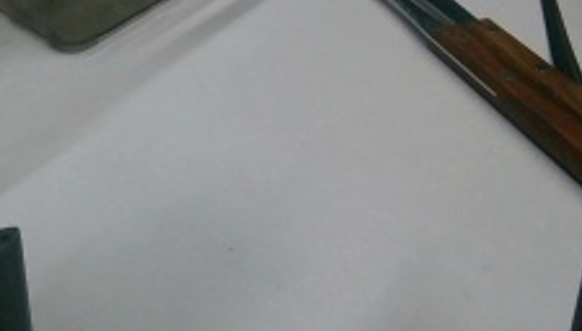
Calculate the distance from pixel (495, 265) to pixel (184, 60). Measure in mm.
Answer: About 133 millimeters
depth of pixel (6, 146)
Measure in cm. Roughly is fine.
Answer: About 18 centimeters
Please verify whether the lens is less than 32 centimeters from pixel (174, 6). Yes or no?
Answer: Yes
